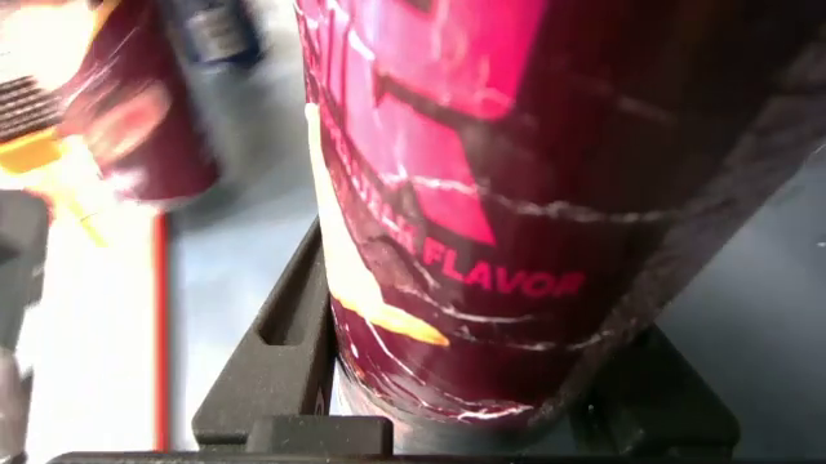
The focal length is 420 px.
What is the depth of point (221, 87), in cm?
34.5
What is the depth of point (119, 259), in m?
0.241
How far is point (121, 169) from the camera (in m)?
0.193
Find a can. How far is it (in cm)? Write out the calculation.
Position in the image: (127, 105)
Opposite edges: (92, 25), (161, 206)
Size in the image = sqrt((161 - 92)^2 + (206 - 25)^2) = 194 px
Actual size: about 8.3 cm
Depth = focal length * actual size / size in the image = 420 * 8.3 / 194 = 18.0 cm
